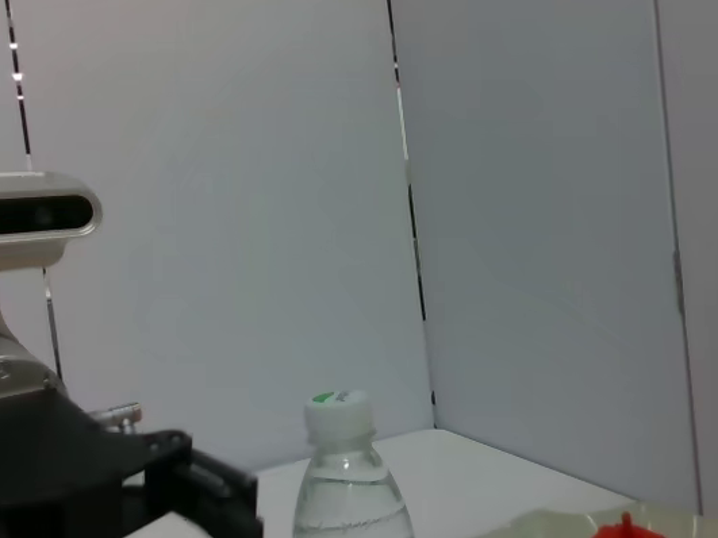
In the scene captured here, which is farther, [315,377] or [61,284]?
[315,377]

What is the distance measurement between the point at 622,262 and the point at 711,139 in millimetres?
133

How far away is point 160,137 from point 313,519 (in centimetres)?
56.4

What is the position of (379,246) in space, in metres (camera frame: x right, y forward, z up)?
(0.024, 0.958, 0.026)

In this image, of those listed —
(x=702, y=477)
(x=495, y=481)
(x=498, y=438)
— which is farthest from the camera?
(x=498, y=438)

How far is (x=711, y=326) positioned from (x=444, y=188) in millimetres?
376

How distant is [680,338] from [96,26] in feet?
2.038

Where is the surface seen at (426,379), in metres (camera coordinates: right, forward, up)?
(0.082, 0.986, -0.133)

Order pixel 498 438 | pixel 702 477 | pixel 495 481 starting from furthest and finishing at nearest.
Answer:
pixel 498 438, pixel 495 481, pixel 702 477

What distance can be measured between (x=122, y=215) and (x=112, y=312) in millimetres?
99

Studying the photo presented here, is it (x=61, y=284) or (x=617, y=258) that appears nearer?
(x=617, y=258)

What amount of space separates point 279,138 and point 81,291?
0.858ft

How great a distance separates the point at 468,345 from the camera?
35.41 inches

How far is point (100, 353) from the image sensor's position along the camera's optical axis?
83.9cm

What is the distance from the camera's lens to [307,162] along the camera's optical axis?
3.021 ft

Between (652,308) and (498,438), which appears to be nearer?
(652,308)

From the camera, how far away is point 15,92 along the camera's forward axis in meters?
0.801

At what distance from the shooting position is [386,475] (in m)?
0.397

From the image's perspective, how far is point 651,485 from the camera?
671mm

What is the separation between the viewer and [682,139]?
590mm

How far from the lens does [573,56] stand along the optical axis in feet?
2.235

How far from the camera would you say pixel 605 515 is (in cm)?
53.4

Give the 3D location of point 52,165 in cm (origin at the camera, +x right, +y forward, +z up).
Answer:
(-29.8, 81.5, 10.1)
